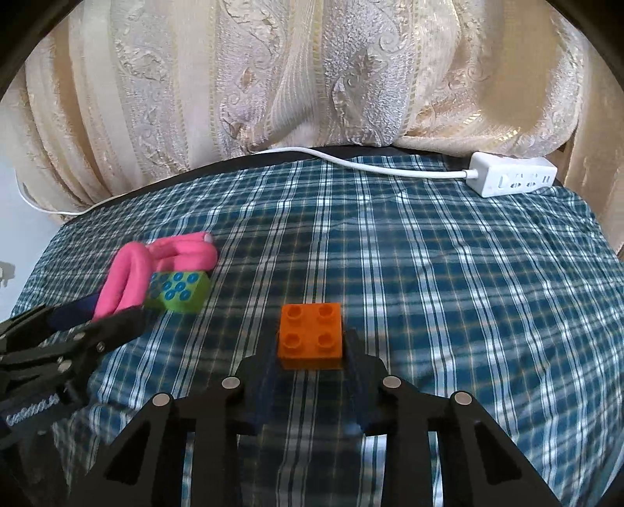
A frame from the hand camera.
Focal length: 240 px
**Question:** Can you tell if point (190, 298) is more than 4 inches away from the camera?
**Answer:** yes

**Question:** Tell me how far into the scene point (371, 75) sits, measured from the camera. (in inches) Roughly is fine. Reply in plain English.
**Answer:** I'd estimate 7 inches.

**Question:** Guess how far point (160, 327) is from the lens. (in inches) Roughly is fine. Reply in plain English.
**Answer:** It's roughly 6 inches from the lens.

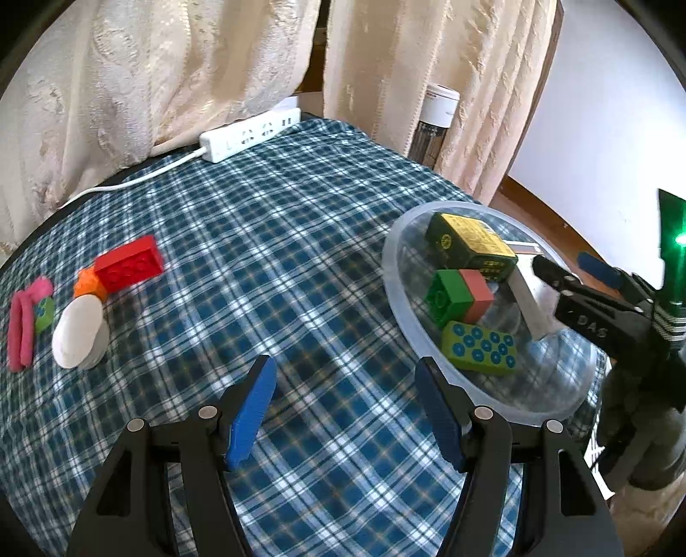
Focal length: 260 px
**Question:** Can you tell if point (501, 394) is more than 3 inches away from the camera?
**Answer:** yes

**Question:** Tell me how far into the scene point (513, 372) sits, measured from the camera. (in inches) Roughly is fine. Reply in plain English.
**Answer:** I'd estimate 7 inches.

**Question:** Guess how far point (153, 200) is from the lens. (in inches) Roughly is fine. Reply in plain English.
**Answer:** It's roughly 10 inches from the lens.

